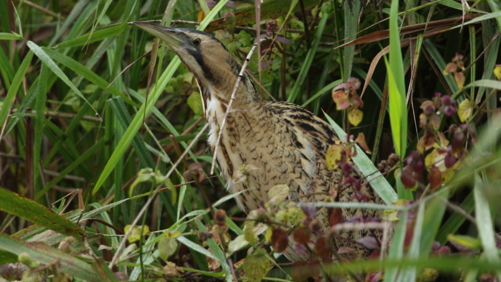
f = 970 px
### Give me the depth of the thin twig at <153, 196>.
roughly 1.19m

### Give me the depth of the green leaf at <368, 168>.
roughly 1.39m

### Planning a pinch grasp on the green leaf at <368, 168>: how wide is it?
roughly 0.02m

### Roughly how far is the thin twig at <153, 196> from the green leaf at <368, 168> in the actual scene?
roughly 0.35m

